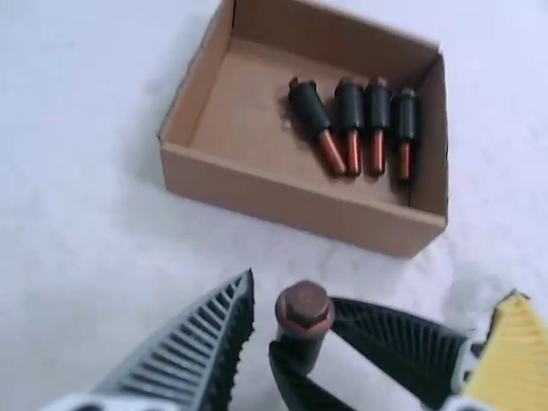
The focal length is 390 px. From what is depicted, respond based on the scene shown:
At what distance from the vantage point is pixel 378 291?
0.736ft

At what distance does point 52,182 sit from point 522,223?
0.303m

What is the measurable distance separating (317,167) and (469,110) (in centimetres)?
15.1

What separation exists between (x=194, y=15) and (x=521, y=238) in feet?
0.954

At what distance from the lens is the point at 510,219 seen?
10.56 inches

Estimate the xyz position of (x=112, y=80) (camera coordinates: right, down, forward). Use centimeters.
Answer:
(-11.0, -8.6, 26.2)

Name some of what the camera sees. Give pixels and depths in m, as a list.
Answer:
- copper-coloured metal bolt [303, 307]: 0.127 m

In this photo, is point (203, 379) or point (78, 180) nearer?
point (203, 379)

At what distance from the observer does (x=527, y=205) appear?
27.7cm

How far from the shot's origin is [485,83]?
1.096 ft

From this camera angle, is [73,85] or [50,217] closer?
[50,217]

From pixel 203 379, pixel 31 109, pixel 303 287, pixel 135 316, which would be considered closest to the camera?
pixel 203 379

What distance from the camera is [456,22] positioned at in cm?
36.9

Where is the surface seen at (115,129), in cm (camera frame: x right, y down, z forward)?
(-10.0, -4.8, 24.4)

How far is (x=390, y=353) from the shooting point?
5.17 inches

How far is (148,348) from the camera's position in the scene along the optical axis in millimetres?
91

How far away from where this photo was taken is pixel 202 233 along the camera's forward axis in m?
0.221

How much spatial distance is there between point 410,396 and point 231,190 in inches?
5.57
